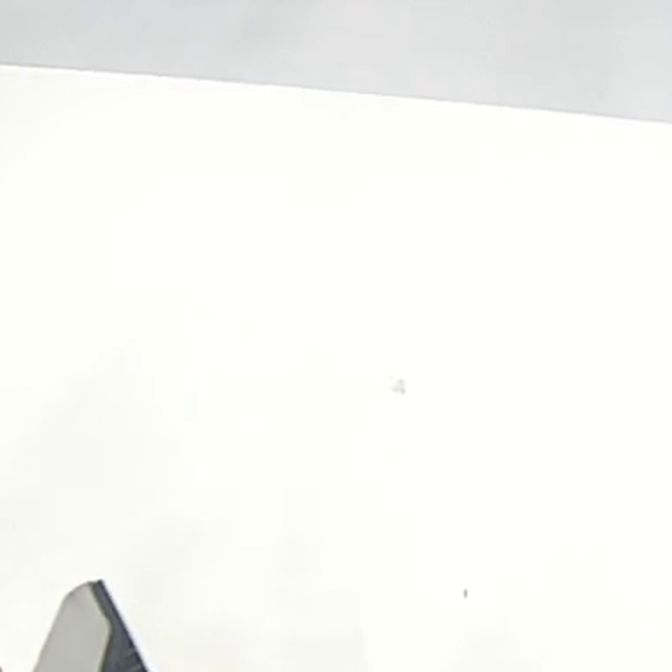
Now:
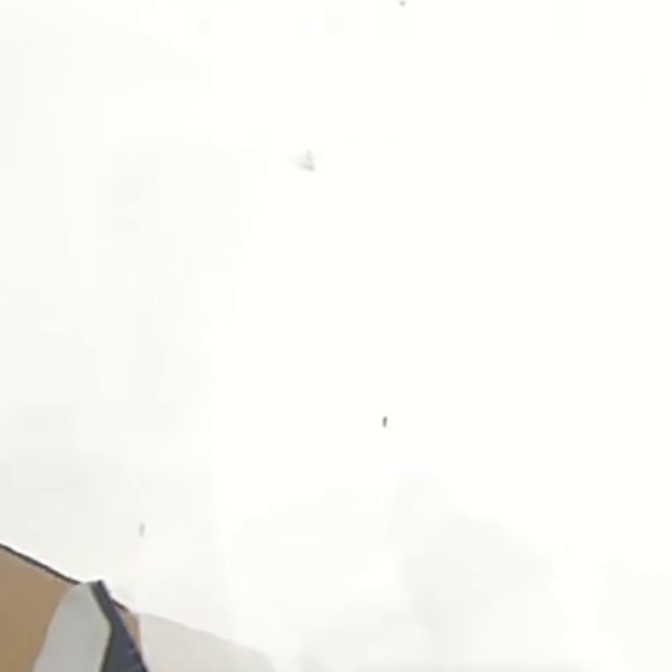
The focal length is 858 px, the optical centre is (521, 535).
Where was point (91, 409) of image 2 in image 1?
[243, 594]
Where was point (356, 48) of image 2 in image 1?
[440, 282]
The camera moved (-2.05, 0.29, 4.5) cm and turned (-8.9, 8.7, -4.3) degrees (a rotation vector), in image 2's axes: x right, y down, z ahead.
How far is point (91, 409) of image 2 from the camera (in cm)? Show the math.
Match in image 1: (243, 594)
Lens distortion: too large to triangulate
Depth ≈ 26.1 cm
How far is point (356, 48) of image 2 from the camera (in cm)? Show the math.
Match in image 1: (440, 282)
Lens distortion: too large to triangulate
Depth ≈ 31.1 cm
